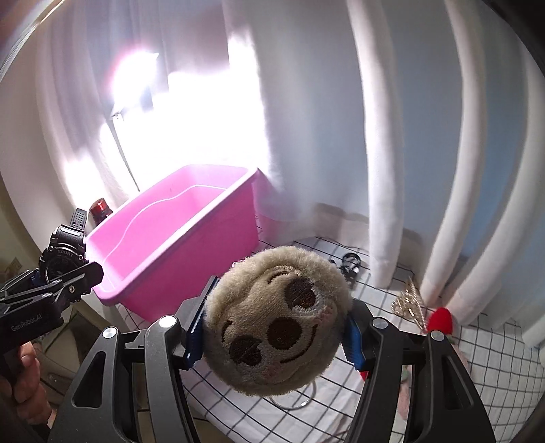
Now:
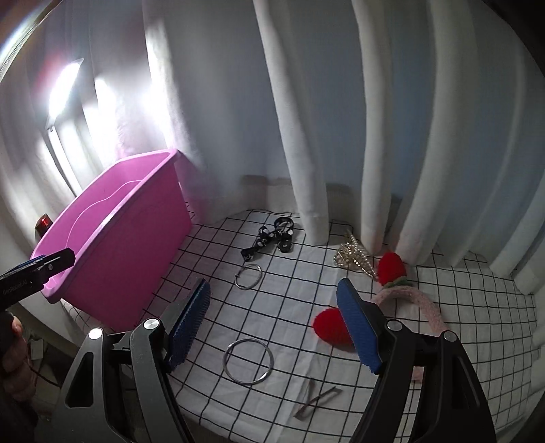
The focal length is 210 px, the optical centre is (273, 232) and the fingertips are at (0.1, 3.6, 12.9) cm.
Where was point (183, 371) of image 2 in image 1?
[226, 386]
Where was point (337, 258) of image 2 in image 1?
[395, 304]
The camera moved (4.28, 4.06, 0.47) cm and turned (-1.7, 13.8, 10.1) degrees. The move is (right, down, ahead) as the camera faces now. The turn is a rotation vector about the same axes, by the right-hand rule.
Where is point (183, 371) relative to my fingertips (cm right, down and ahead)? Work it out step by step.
In image 1: (226, 386)
Lens distortion: too large to triangulate
Depth ~ 24.2 cm
Right of the camera ~ -13.5 cm
Down from the camera ~ 20.9 cm
Offset = (right, down, depth) - fingertips = (-13.5, 20.9, 24.2) - (0.1, 3.6, 12.9) = (-13.6, 17.3, 11.3) cm
Between the fingers? no
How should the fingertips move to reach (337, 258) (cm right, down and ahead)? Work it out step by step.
In image 1: (395, 304)
Lens distortion: too large to triangulate
Depth ~ 35.8 cm
Right of the camera ~ 11.5 cm
Down from the camera ~ 4.5 cm
Offset = (right, down, depth) - fingertips = (11.5, 4.5, 35.8) - (0.1, 3.6, 12.9) = (11.4, 0.9, 22.9) cm
Between the fingers? no
